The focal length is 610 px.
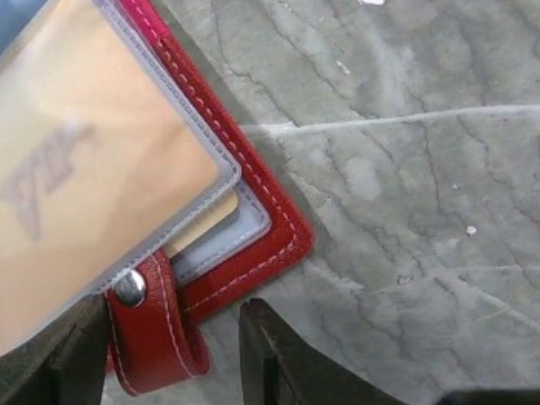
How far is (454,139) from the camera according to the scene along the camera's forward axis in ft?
0.432

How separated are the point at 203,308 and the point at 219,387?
0.090 feet

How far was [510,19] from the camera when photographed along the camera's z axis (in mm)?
124

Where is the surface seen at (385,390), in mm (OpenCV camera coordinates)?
(28, 46, 150)

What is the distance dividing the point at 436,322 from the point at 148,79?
0.278 ft

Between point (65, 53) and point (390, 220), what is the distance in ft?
0.266

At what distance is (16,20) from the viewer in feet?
0.433

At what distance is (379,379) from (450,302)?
0.086 feet

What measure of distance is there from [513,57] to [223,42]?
0.059 metres

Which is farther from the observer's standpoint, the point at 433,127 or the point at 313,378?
the point at 433,127

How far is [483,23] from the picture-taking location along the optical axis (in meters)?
0.125

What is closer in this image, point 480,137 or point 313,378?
point 313,378

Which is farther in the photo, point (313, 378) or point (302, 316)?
point (302, 316)

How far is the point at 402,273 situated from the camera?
14.2 centimetres

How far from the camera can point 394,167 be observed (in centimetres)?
13.5

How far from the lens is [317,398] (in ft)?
0.268

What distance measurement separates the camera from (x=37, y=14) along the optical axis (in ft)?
0.429

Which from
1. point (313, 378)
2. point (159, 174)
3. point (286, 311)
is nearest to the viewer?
point (313, 378)

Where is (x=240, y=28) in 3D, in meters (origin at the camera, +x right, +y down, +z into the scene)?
(-0.007, -0.038, 0.133)

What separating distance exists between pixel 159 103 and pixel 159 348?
0.057 metres

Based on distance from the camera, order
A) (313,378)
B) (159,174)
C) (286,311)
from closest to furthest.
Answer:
(313,378) → (159,174) → (286,311)

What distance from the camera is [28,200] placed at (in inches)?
5.48

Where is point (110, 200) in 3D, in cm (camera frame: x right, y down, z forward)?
(-3.6, 0.0, 13.3)
